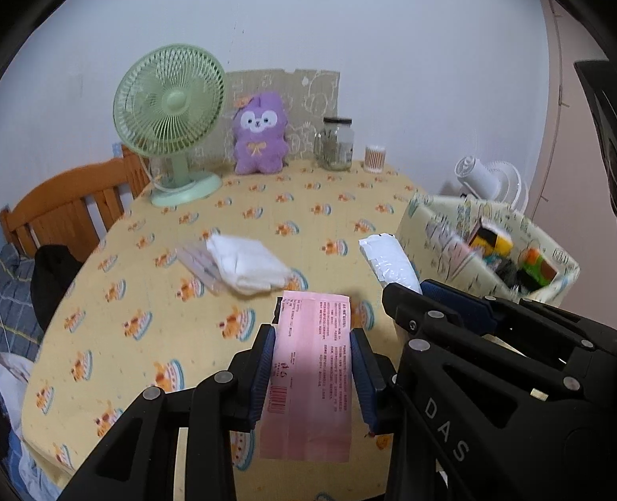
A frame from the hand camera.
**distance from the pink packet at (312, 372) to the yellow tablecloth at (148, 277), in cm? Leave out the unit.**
26.8

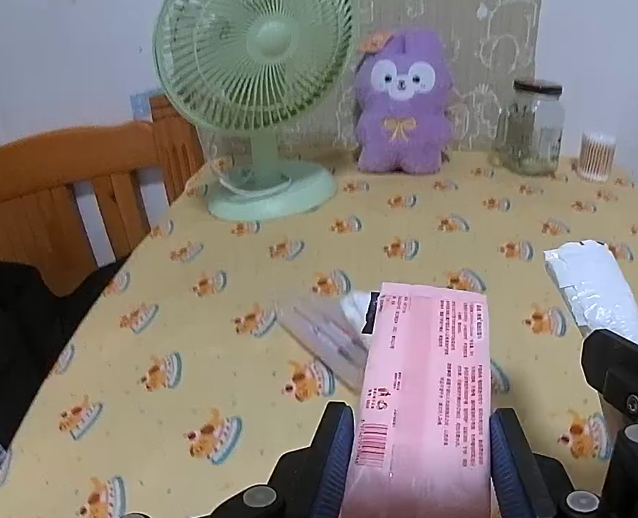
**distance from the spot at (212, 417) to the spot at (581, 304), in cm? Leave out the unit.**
23.4

